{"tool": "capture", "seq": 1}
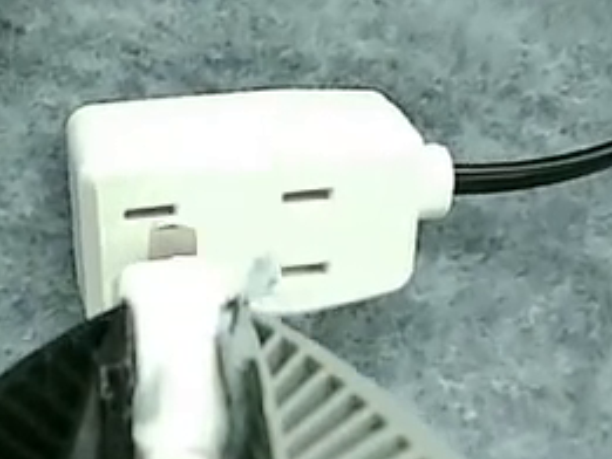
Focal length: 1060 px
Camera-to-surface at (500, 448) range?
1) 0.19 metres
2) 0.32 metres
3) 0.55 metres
1
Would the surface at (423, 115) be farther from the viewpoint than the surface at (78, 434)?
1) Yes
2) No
1
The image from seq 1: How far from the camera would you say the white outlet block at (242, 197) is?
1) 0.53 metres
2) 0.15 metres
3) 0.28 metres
2
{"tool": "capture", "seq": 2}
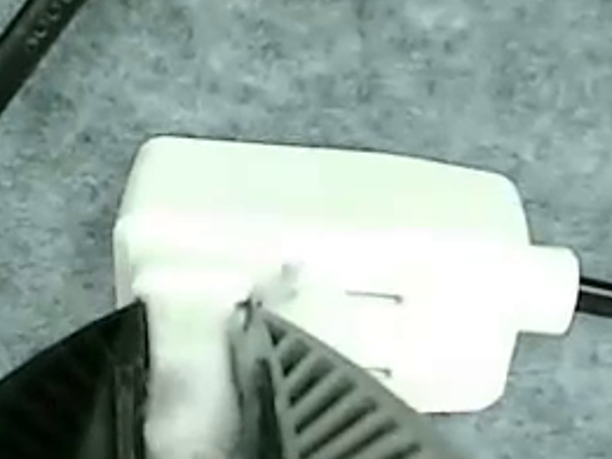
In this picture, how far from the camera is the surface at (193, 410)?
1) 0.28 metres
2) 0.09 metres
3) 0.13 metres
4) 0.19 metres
3
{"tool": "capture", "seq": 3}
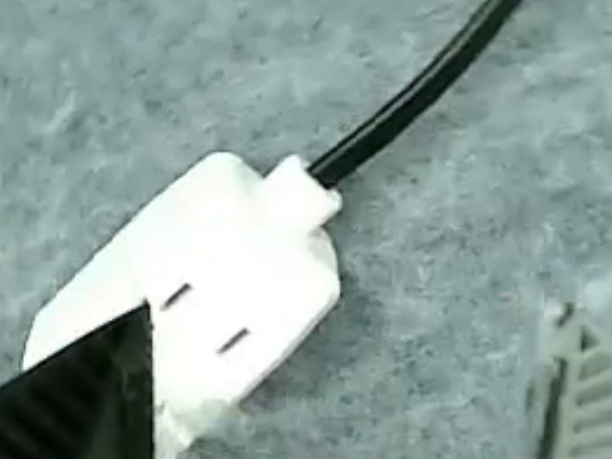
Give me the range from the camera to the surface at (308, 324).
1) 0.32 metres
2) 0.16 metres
2
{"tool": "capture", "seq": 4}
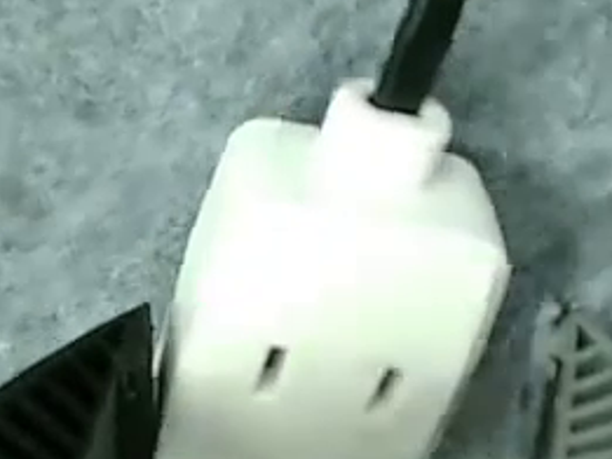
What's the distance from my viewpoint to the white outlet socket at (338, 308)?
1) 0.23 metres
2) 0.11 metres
2
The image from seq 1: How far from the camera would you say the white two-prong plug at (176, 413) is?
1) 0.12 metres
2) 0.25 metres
1
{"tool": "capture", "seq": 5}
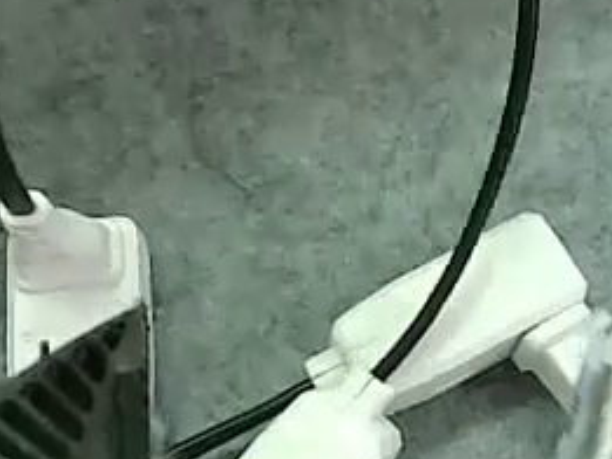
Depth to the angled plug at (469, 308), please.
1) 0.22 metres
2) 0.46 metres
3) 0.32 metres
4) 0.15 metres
1
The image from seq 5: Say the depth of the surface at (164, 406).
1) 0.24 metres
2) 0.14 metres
1
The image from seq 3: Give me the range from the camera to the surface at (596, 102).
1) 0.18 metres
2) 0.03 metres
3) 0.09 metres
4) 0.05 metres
1
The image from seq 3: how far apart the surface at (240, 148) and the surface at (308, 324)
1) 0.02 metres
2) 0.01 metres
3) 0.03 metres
3
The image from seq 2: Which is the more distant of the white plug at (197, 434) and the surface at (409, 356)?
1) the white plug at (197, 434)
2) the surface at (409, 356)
2
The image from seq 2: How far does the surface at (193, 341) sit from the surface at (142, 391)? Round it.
0.01 metres
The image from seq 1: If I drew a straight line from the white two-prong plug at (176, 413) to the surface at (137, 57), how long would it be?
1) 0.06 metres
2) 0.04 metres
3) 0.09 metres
1
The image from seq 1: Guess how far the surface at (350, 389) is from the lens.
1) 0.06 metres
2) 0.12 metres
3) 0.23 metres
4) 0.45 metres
2
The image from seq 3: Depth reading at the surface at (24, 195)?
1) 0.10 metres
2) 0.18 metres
2
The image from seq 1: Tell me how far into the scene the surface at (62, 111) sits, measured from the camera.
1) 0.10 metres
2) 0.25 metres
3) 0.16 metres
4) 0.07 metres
3
